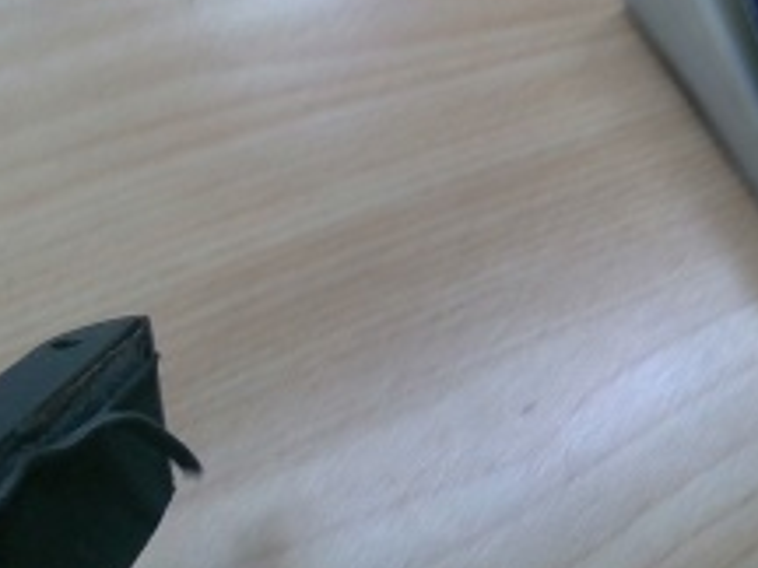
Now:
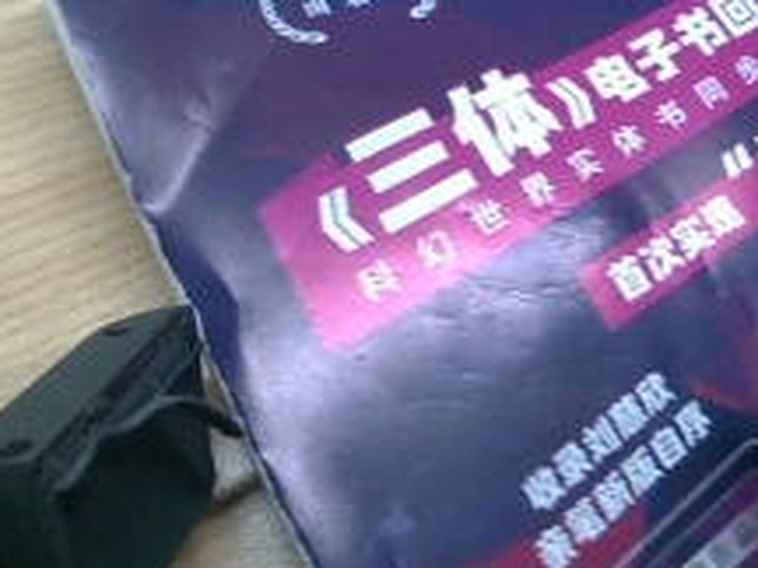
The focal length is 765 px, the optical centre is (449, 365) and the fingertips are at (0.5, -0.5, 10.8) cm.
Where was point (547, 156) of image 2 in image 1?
out of view
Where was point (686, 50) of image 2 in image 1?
out of view
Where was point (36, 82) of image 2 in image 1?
[627, 57]
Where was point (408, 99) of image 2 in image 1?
out of view
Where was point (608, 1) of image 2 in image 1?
out of view
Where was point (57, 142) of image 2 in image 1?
[648, 94]
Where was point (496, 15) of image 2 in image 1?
out of view
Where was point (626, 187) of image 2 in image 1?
out of view
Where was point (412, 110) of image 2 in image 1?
out of view
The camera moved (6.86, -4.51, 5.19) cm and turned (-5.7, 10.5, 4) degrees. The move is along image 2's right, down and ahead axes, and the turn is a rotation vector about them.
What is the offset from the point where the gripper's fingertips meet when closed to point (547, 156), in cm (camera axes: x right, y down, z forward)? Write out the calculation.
In image 1: out of view, so can't triangulate
Depth ≈ 11.6 cm
Right of the camera = (x - centre x) · depth / focal length = (547 - 449) · 11.6 / 765 = 1.5 cm
Down from the camera = (y - centre y) · depth / focal length = (156 - 365) · 11.6 / 765 = -3.2 cm
Offset = (right, down, depth) - fingertips = (1.5, -3.2, 11.6) - (0.5, -0.5, 10.8) = (1.0, -2.7, 0.8) cm
Would closing now pinch that exact spot? no
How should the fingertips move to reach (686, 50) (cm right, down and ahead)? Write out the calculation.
In image 1: out of view, so can't triangulate
Depth ≈ 13.1 cm
Right of the camera = (x - centre x) · depth / focal length = (686 - 449) · 13.1 / 765 = 4.1 cm
Down from the camera = (y - centre y) · depth / focal length = (50 - 365) · 13.1 / 765 = -5.4 cm
Offset = (right, down, depth) - fingertips = (4.1, -5.4, 13.1) - (0.5, -0.5, 10.8) = (3.6, -4.9, 2.3) cm
Would closing now pinch that exact spot? no
